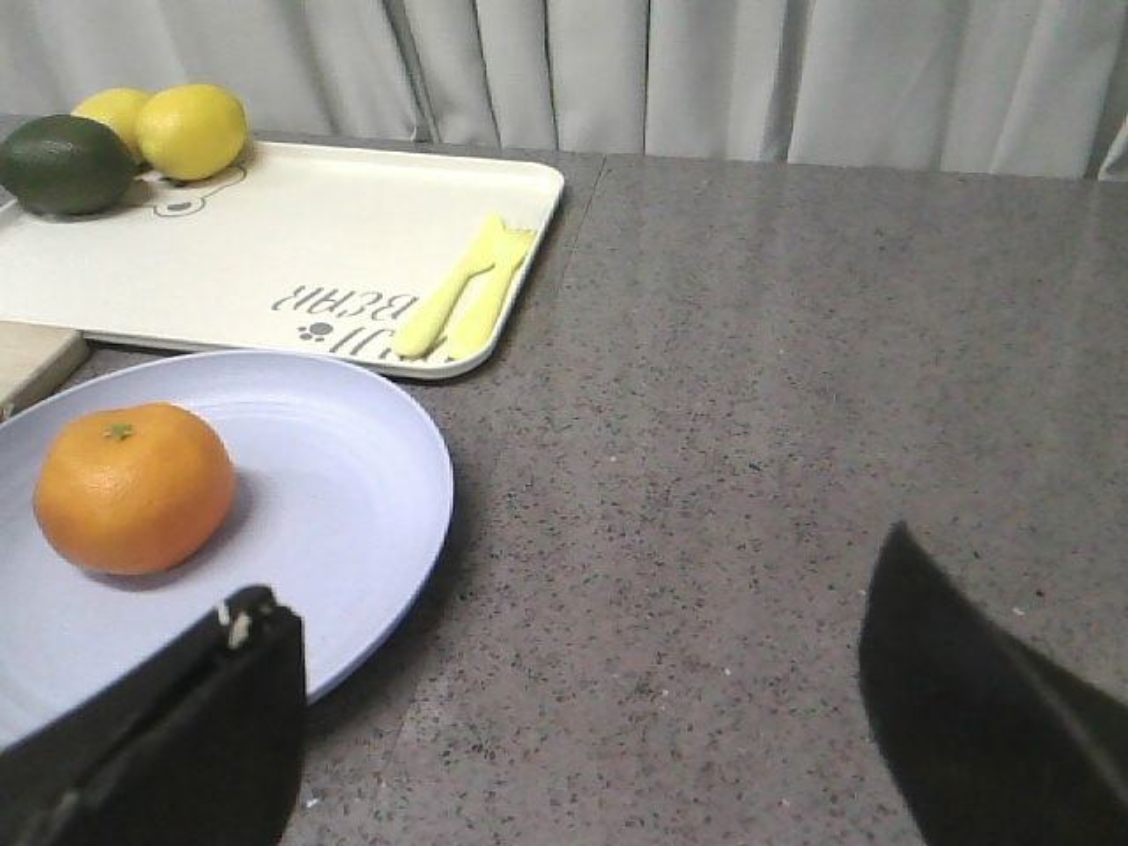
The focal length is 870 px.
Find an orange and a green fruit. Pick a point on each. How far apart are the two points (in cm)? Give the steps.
Orange: pixel (134, 485), depth ≈ 33.2 cm
Green fruit: pixel (64, 163), depth ≈ 58.3 cm
Gap across the image ≈ 25.4 cm
Depth gap = 58.3 − 33.2 = 25.1 cm
Total distance = √(gap across the image² + depth gap²) = √(25.4² + 25.1²) = 35.7 cm
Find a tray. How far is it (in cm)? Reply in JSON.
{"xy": [307, 247], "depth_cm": 58.1}
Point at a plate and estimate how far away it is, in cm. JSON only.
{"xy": [339, 520], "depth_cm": 38.6}
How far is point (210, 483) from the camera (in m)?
0.357
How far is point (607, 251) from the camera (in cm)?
58.1
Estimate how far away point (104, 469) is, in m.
0.333
